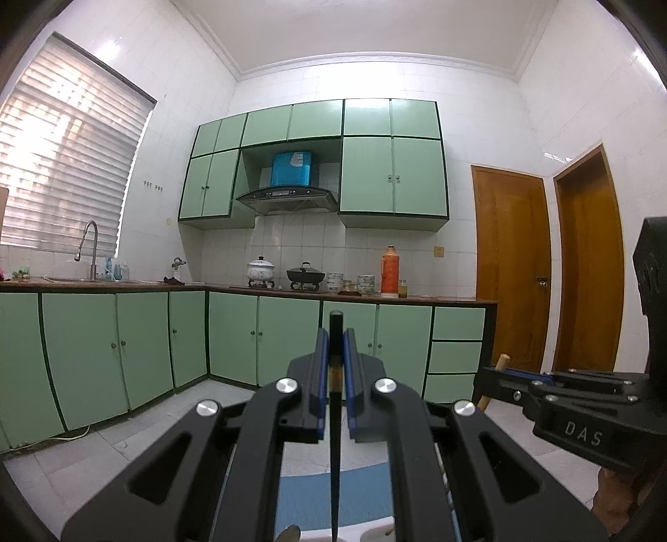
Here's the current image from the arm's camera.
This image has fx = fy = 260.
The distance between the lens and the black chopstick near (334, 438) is 0.4 feet.
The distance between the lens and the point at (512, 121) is 6.6 feet.
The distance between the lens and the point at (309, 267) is 6.6 feet.
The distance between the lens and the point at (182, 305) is 5.2 feet.
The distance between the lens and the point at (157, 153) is 5.6 feet.
